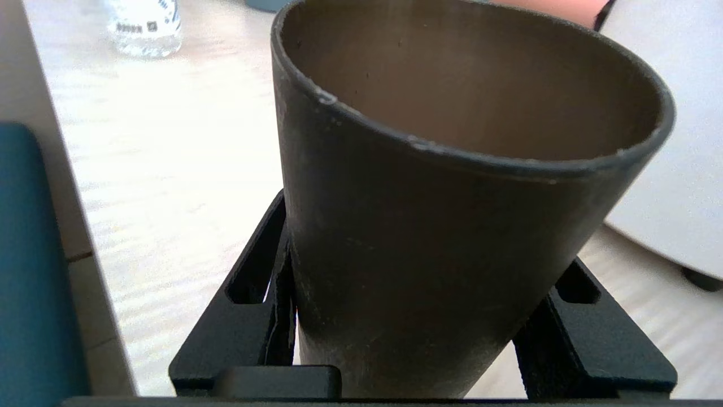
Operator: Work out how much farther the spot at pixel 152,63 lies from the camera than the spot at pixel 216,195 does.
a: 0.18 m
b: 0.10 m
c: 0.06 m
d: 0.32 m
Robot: a
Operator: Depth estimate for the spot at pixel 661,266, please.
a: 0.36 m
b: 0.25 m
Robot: b
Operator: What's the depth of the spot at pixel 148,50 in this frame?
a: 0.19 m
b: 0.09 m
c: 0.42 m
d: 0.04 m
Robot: c
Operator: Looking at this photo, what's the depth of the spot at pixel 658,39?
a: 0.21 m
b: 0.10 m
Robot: a
